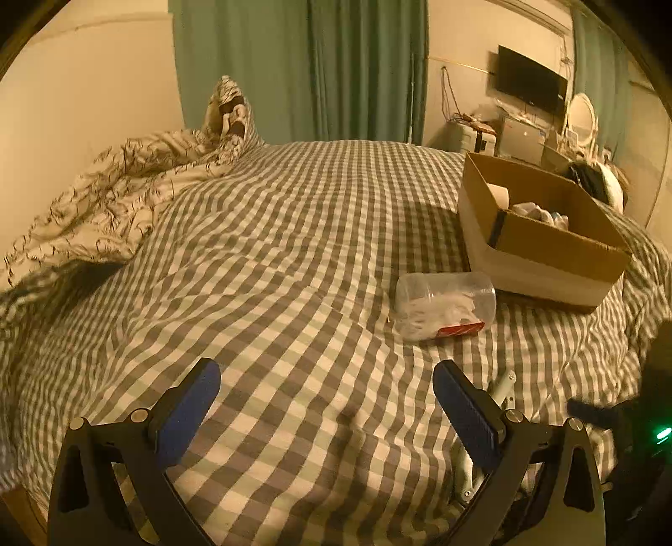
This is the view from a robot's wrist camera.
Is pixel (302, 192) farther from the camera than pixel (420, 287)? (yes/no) Yes.
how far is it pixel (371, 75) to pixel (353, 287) Around 213.0 cm.
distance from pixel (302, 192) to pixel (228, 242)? Around 17.9 cm.
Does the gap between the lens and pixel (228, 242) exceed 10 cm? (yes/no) Yes.
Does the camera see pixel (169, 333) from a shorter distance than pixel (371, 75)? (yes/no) Yes.
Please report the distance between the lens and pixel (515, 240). Around 18.5 cm.
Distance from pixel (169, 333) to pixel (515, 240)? Around 27.8 cm.
